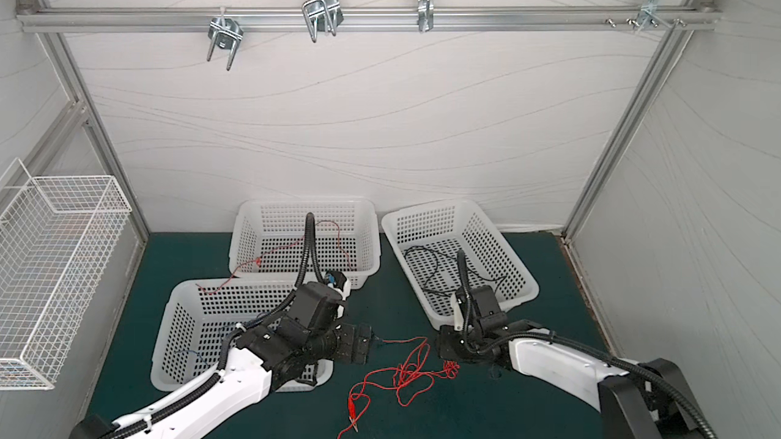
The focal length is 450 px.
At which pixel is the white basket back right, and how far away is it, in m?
(425, 240), 1.213 m
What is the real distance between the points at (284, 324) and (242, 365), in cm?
10.4
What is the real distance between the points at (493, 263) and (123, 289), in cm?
95.6
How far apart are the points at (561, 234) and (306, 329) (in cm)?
96.1
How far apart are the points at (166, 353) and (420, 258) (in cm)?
65.7
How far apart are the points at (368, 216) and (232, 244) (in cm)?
35.2
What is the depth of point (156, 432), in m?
0.451
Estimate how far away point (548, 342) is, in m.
0.624
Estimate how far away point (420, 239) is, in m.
1.213
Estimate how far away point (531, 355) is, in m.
0.645
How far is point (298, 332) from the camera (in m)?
0.628
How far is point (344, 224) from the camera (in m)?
1.227
